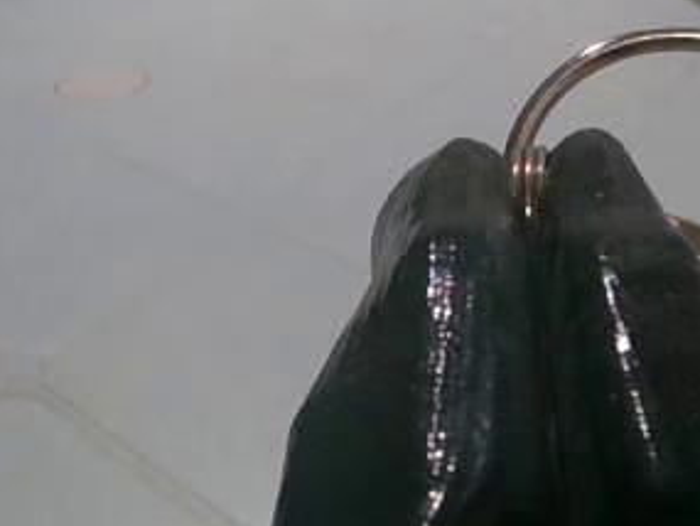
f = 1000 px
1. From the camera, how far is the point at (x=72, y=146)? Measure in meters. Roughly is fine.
0.47
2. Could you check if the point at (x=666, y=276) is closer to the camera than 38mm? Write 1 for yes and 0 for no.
0
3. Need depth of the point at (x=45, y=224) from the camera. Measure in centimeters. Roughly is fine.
40
